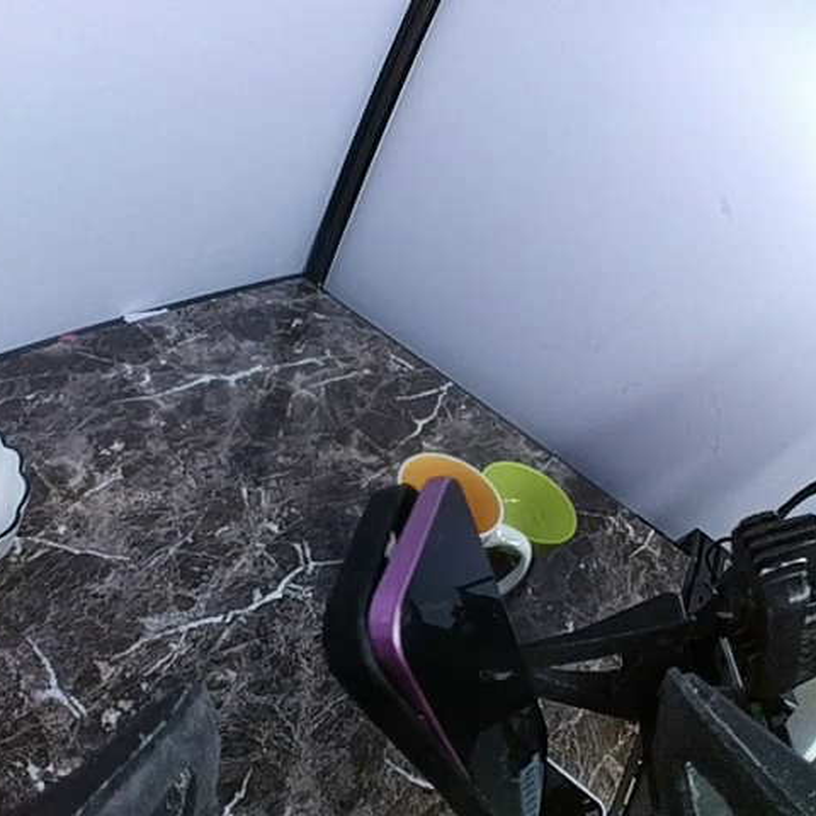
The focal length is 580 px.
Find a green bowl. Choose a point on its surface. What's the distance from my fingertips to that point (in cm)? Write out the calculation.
Where the fingertips would meet: pixel (438, 719), depth: about 9.2 cm
Green bowl: pixel (538, 509), depth: about 61.9 cm
Forward = object depth - fingertip depth = 61.9 - 9.2 = 52.7 cm
Right of the fingertips: about 12.0 cm
Down from the fingertips: about 5.3 cm
Total distance = sqrt(forward^2 + right^2 + down^2) = sqrt(52.7^2 + 12.0^2 + 5.3^2) = 54.3 cm
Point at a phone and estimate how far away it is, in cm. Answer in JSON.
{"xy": [444, 641], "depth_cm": 14.7}
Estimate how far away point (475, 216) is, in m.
0.80
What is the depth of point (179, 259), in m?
0.68
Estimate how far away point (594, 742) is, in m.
0.43
